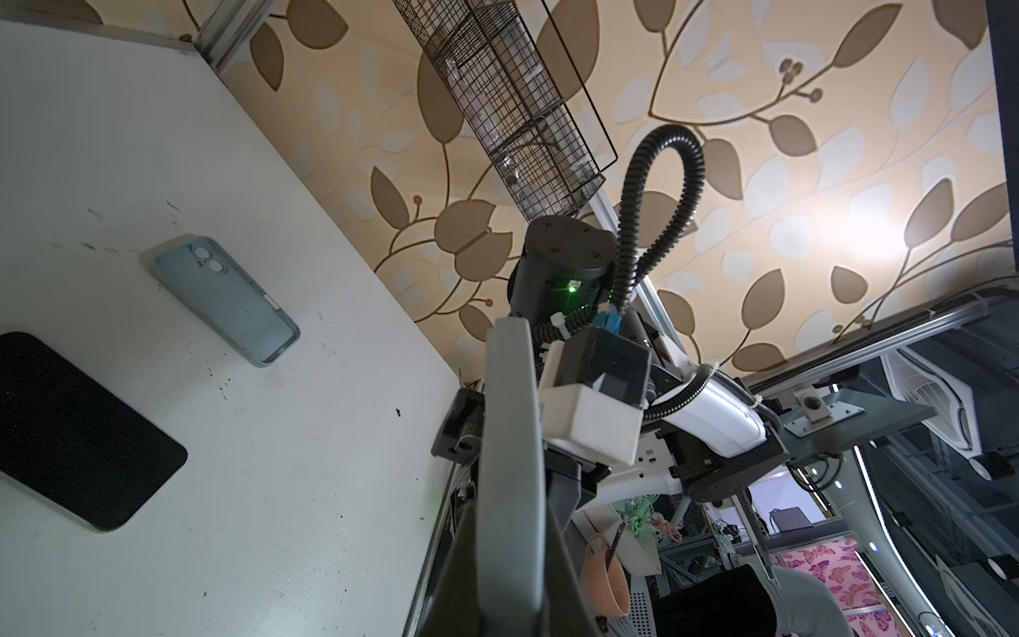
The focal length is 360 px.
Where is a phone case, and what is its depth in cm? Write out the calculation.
Location: (225, 300)
Endpoints: (199, 317), (245, 271)
Apparent size = √((245 - 199)² + (317 - 271)²) = 65 px
Physical size ≈ 7.8 cm
Distance = focal length × physical size / apparent size = 360 × 7.8 / 65 = 43.2 cm
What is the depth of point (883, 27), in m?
0.48
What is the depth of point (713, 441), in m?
0.39
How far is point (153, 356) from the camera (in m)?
0.33
